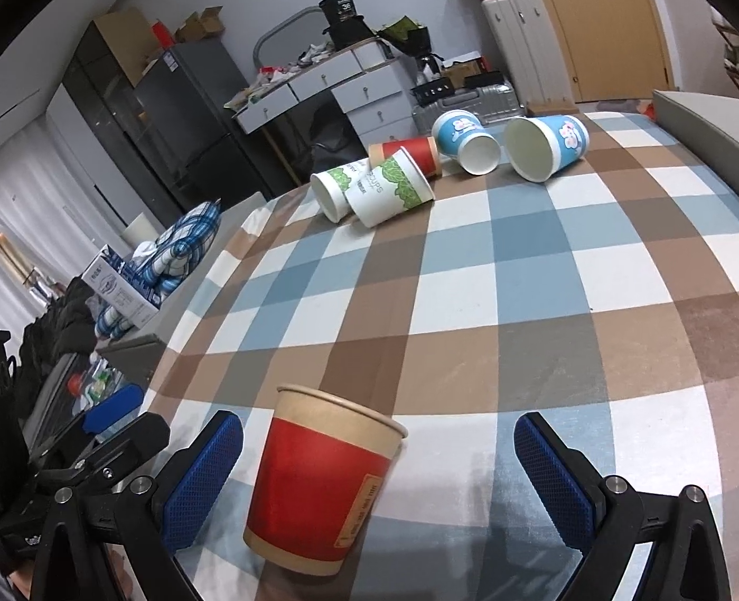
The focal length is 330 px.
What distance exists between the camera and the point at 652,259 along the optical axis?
167 mm

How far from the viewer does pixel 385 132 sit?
5.074 ft

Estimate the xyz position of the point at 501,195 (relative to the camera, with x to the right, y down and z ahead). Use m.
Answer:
(0.132, -0.108, 0.300)

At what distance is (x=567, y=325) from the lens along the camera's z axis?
6.79 inches

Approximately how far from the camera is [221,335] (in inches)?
13.94

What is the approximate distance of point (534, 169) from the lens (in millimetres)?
285

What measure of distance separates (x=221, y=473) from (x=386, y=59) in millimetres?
1775

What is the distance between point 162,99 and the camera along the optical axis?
1472 millimetres

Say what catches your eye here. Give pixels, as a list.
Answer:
- red cup [413,154]

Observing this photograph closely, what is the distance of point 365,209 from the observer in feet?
1.09

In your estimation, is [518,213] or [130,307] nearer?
[518,213]

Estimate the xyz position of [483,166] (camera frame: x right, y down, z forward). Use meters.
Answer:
(0.130, -0.157, 0.340)

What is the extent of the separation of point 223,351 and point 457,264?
0.835 ft

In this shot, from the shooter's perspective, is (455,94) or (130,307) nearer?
(130,307)

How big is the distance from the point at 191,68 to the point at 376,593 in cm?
226.3

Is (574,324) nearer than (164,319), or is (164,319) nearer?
(574,324)

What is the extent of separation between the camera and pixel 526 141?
0.889 feet

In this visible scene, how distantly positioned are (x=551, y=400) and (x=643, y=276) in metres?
0.12
